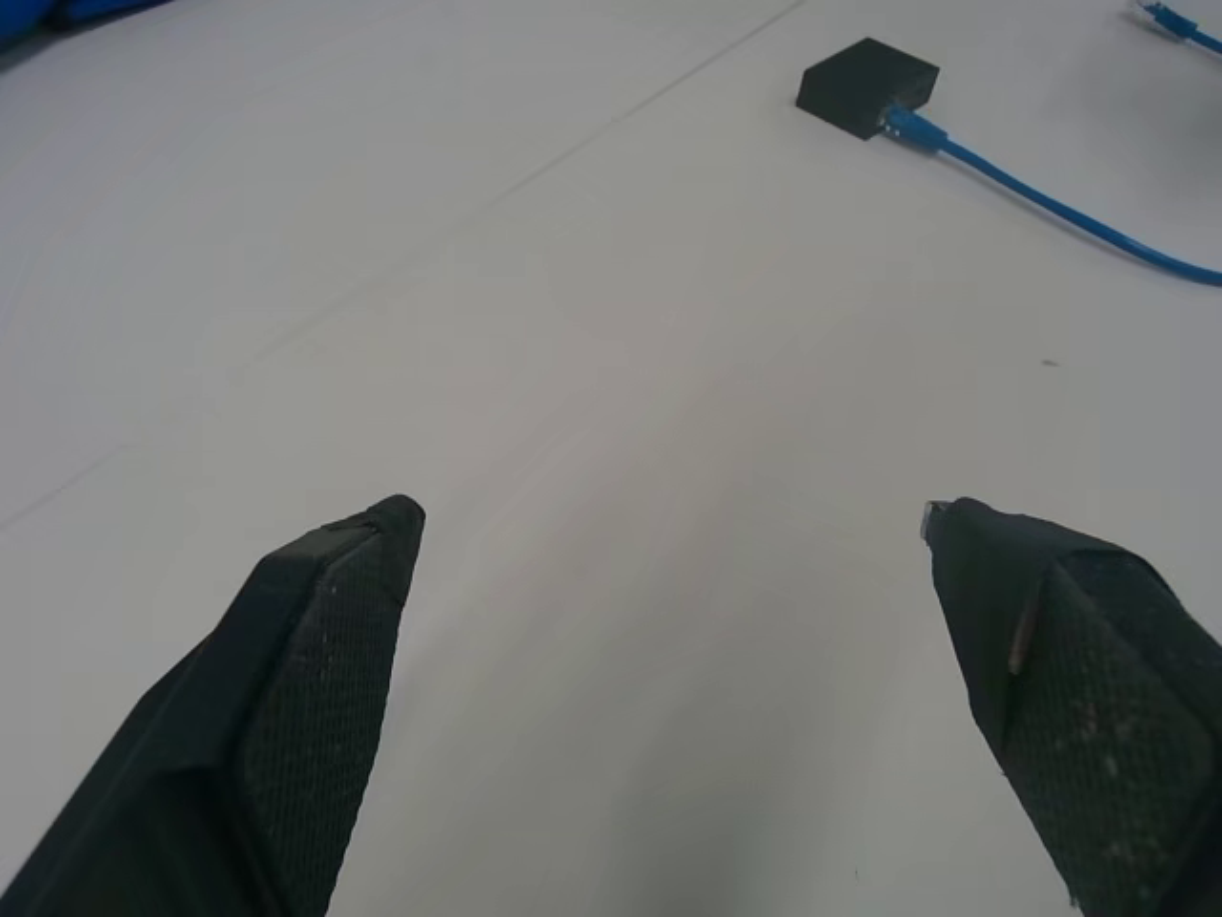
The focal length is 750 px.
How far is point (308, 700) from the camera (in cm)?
6.6
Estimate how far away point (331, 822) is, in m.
0.071
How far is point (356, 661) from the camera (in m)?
0.078
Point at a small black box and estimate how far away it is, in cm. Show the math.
Location: (846, 90)
Opposite edges: (818, 63), (909, 108)
Span in the image = sqrt((909 - 818)^2 + (108 - 63)^2) = 102 px
Actual span: about 4.9 cm
Distance from the camera = focal length * actual span / span in the image = 750 * 4.9 / 102 = 36.0 cm
